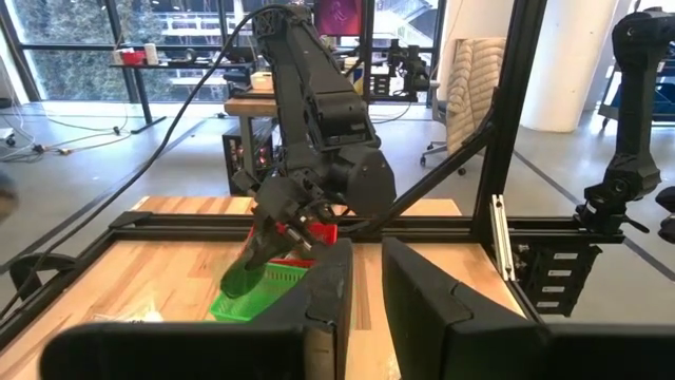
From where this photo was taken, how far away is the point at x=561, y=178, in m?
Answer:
Looks like 2.912 metres.
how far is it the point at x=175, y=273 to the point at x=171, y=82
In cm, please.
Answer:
That's roughly 452.7 centimetres.
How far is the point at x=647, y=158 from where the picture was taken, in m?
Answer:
It's 0.597 metres away.
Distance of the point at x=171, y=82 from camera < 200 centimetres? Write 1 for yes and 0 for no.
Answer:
0
